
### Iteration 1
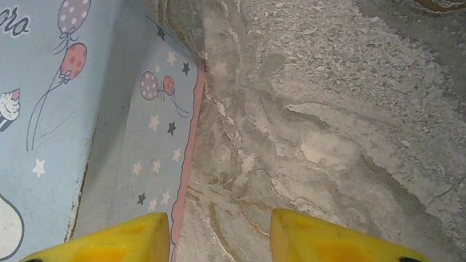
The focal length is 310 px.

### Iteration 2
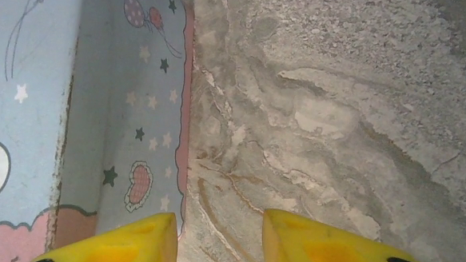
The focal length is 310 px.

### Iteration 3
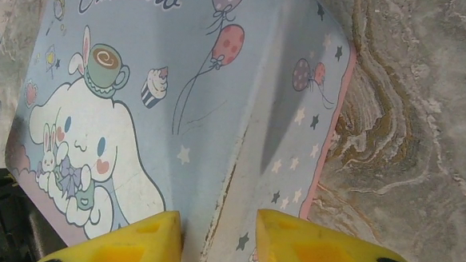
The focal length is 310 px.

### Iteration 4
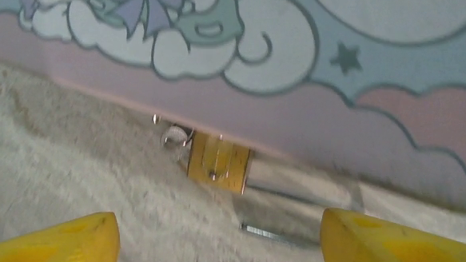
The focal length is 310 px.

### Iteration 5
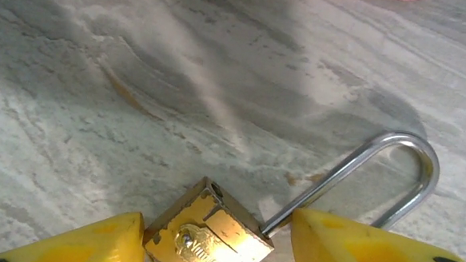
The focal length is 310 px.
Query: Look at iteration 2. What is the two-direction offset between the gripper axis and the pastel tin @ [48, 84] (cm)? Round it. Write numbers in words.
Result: Five centimetres to the left, then four centimetres up
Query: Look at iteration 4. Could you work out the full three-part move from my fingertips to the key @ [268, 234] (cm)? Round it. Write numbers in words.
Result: Two centimetres to the right, then four centimetres down, then three centimetres forward
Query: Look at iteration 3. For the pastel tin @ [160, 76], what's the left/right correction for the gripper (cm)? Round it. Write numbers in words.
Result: Two centimetres to the left
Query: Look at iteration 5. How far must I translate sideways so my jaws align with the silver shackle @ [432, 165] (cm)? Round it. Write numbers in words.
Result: Six centimetres to the right
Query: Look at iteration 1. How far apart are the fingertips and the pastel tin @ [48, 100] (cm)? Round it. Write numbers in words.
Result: Seven centimetres
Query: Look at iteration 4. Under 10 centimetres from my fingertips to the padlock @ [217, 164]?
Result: Yes
